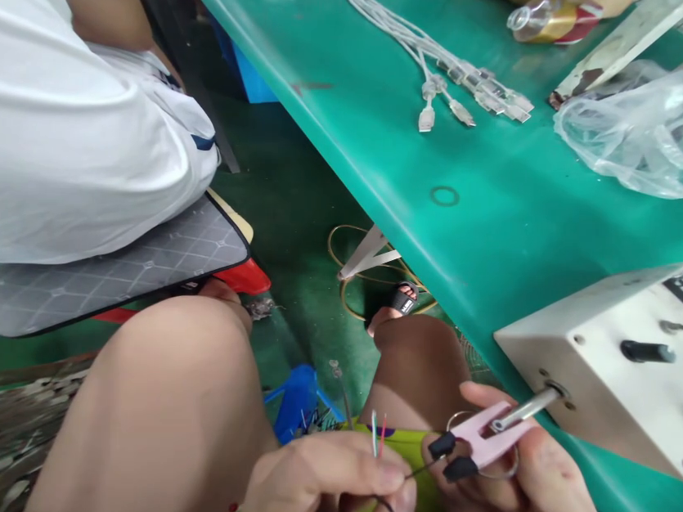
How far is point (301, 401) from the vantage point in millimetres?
579

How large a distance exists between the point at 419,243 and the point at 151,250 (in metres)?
0.445

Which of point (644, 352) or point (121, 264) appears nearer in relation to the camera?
point (644, 352)

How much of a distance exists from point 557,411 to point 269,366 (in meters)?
0.862

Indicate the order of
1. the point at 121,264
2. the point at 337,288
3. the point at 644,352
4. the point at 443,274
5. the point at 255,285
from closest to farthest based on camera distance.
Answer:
the point at 644,352
the point at 443,274
the point at 121,264
the point at 255,285
the point at 337,288

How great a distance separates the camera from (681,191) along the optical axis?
0.258 metres

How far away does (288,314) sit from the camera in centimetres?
93.7

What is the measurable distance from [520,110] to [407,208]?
269 mm

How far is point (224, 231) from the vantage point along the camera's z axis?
0.483m

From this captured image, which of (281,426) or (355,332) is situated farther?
(355,332)

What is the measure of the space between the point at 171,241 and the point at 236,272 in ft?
1.057

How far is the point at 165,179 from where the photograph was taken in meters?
0.352

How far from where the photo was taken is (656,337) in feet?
0.430

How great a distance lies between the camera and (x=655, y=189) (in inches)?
10.49

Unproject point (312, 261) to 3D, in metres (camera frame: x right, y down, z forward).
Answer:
(-0.111, 0.032, 1.043)

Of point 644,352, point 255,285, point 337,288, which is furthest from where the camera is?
point 337,288

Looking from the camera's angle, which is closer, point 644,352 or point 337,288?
point 644,352

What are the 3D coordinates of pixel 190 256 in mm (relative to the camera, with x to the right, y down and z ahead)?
(-248, 2, 450)

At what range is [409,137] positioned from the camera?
0.875 feet

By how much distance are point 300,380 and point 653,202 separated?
33.38 inches

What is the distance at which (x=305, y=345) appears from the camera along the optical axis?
894 mm

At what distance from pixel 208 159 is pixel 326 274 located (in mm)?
676

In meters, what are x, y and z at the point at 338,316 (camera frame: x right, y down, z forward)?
(-0.005, 0.293, 0.948)
